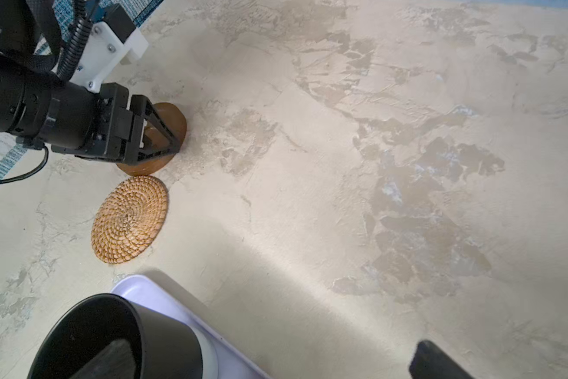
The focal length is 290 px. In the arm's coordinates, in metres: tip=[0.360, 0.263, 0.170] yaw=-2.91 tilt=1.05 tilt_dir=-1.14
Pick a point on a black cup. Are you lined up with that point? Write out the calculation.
Black cup: pixel (104, 318)
Spot straight below the gripper: (335, 375)
Gap right in the picture ≈ -0.143 m
Gap up in the picture ≈ 0.032 m
Picture right, in the arm's axes = (cos(yaw), sin(yaw)) = (cos(-2.91), sin(-2.91)) = (-0.973, -0.230)
Picture up, in the arm's axes = (-sin(yaw), cos(yaw)) = (0.230, -0.973)
Move = gap right · picture right + gap up · picture up = -0.143 · (-0.973, -0.230) + 0.032 · (0.230, -0.973) = (0.146, 0.002) m
Goal = tip + move = (0.360, 0.263) + (0.146, 0.002) = (0.506, 0.265) m
Distance to move = √(0.146² + 0.002²) = 0.146 m
Lined up (within 0.02 m)? 0.146 ≥ 0.02, so no
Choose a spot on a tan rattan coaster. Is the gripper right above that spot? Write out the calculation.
Tan rattan coaster: pixel (130, 216)
Spot straight below the gripper: (335, 375)
Gap right in the picture ≈ -0.226 m
Gap up in the picture ≈ 0.158 m
Picture right, in the arm's axes = (cos(yaw), sin(yaw)) = (cos(-2.91), sin(-2.91)) = (-0.973, -0.230)
Picture up, in the arm's axes = (-sin(yaw), cos(yaw)) = (0.230, -0.973)
Move = gap right · picture right + gap up · picture up = -0.226 · (-0.973, -0.230) + 0.158 · (0.230, -0.973) = (0.256, -0.102) m
Goal = tip + move = (0.360, 0.263) + (0.256, -0.102) = (0.616, 0.161) m
Distance to move = √(0.256² + (-0.102)²) = 0.276 m
Lined up (within 0.02 m)? 0.276 ≥ 0.02, so no
